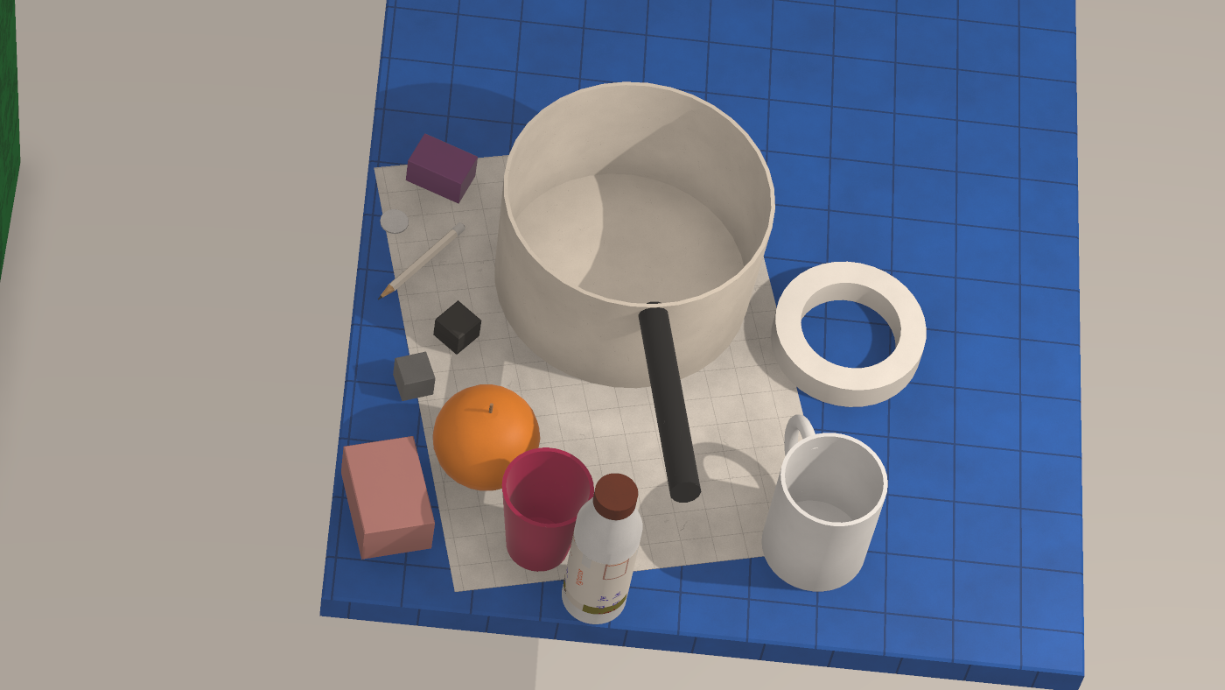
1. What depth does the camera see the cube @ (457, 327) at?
About 2.85 m
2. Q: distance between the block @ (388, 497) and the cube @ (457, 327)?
About 0.16 m
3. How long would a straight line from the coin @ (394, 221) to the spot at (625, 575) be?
About 0.37 m
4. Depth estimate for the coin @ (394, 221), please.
About 2.92 m
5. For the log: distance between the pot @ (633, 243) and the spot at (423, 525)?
About 0.32 m
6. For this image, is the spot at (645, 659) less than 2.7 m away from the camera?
No
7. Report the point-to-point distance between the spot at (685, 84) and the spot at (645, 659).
About 0.75 m
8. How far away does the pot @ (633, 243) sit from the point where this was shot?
About 2.93 m
